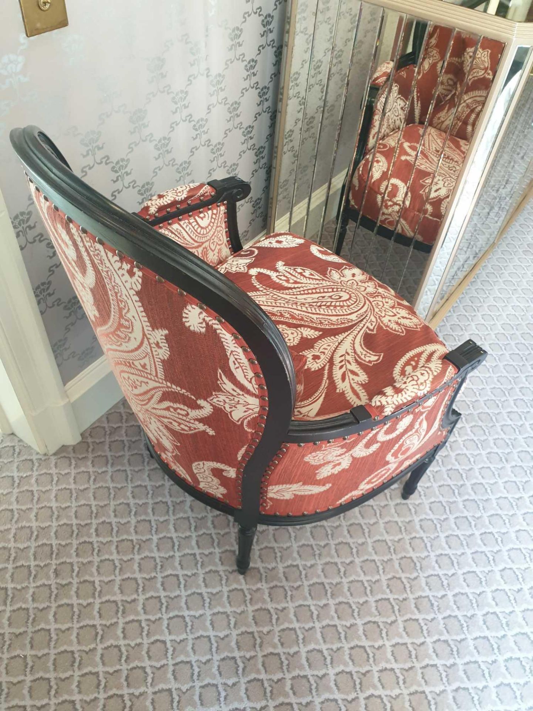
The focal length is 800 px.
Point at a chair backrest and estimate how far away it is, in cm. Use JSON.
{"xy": [170, 331], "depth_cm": 117.5}
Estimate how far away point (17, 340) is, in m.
1.686
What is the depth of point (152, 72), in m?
1.657
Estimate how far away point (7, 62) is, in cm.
139.4
